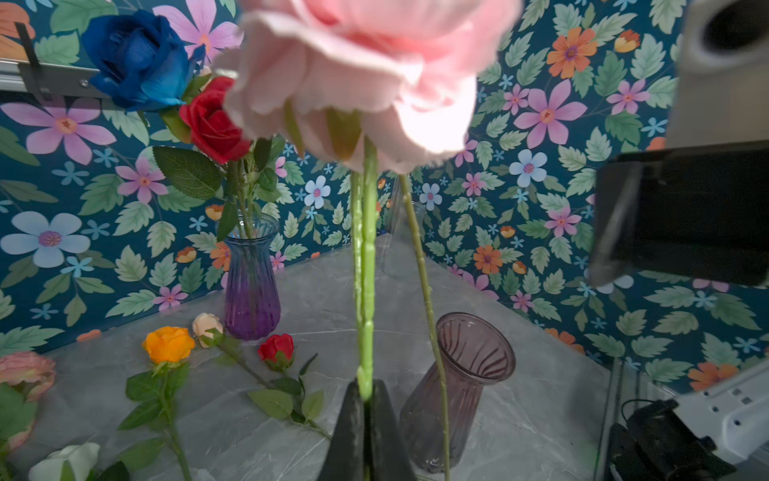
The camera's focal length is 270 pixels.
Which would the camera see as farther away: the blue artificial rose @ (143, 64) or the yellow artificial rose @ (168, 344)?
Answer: yellow artificial rose
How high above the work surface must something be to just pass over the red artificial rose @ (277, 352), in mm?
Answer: 47
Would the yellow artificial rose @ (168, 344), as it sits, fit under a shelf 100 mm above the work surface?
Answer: Yep
